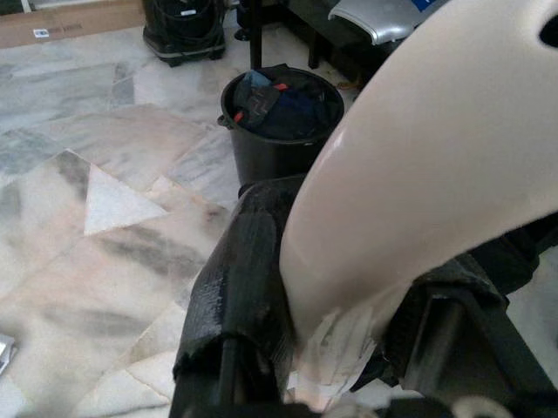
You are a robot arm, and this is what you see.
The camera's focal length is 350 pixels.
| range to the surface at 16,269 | 33.3 inches. |
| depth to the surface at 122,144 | 43.6 inches. |
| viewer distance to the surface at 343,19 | 27.0 inches. |
